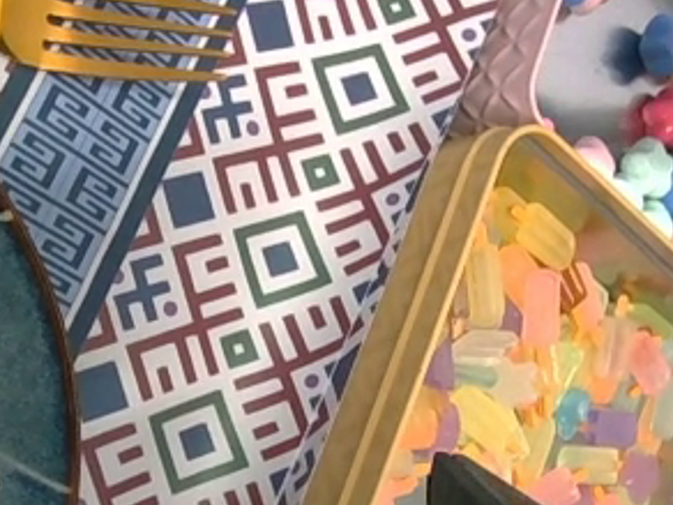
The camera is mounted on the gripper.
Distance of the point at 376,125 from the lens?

~0.300 metres

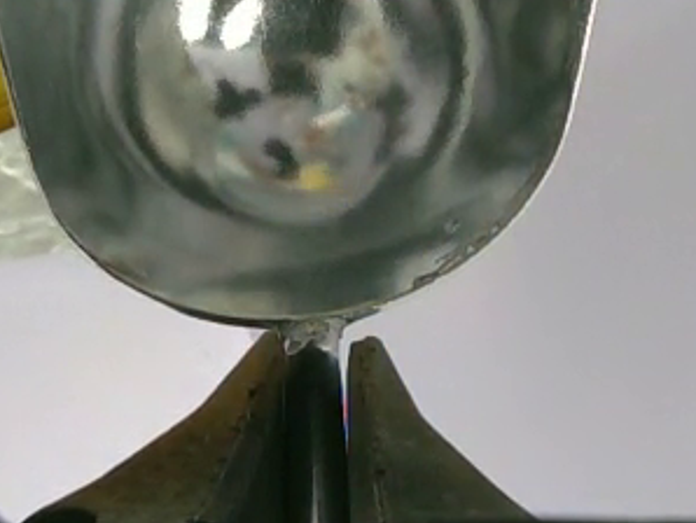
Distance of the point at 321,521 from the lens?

~0.110 metres

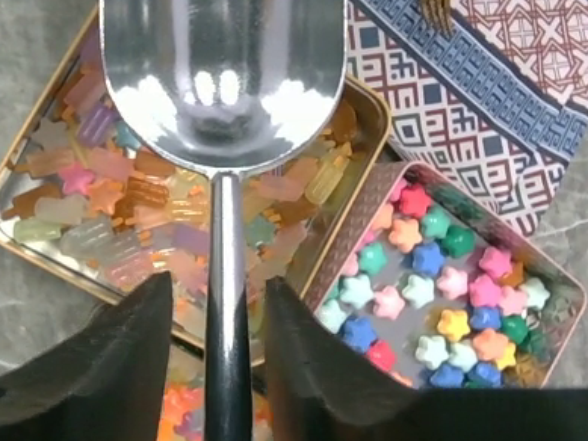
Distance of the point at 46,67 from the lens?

~0.348 metres

